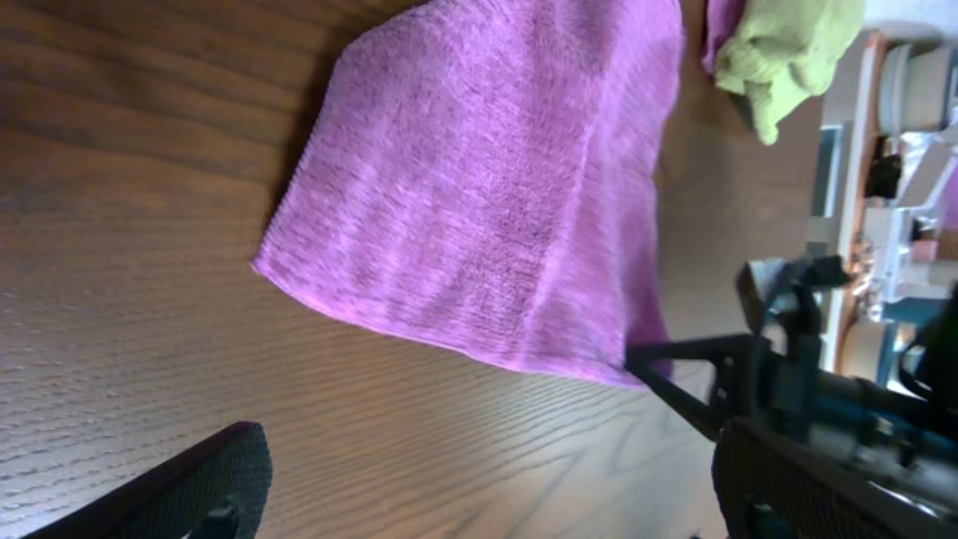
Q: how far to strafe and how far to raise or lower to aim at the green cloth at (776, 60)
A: Right: 24.6 cm / up: 5.3 cm.
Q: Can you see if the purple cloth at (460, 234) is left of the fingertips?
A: Yes.
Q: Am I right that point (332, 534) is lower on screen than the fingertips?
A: Yes.
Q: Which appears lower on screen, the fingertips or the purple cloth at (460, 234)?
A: The fingertips.
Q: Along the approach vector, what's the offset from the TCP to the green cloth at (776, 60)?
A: 37.3 cm.
